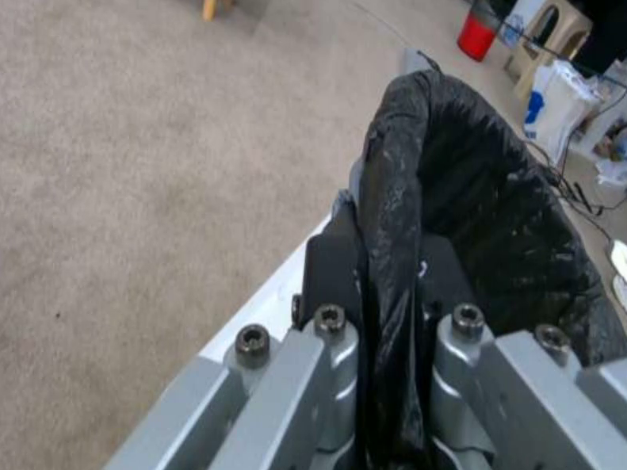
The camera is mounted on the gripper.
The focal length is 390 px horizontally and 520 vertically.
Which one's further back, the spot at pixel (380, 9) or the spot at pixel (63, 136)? spot at pixel (380, 9)
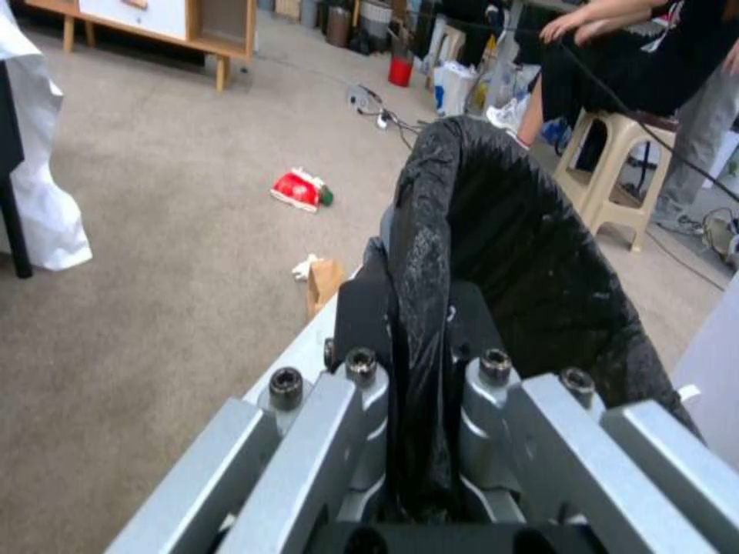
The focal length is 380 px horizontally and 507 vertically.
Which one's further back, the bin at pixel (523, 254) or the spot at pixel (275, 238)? spot at pixel (275, 238)
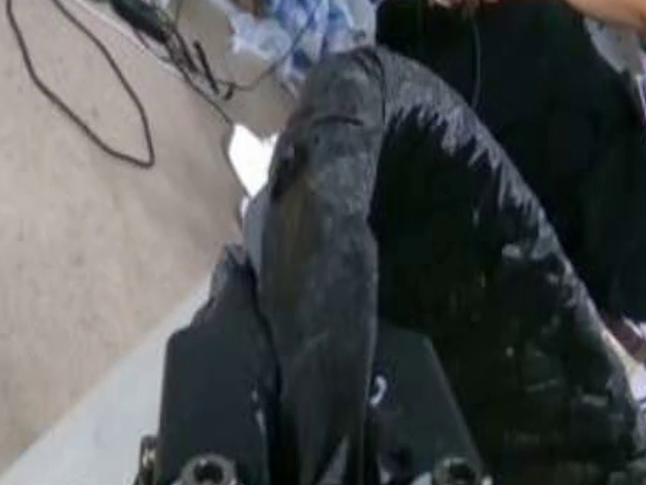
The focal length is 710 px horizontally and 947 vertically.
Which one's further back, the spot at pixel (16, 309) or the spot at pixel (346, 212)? spot at pixel (16, 309)
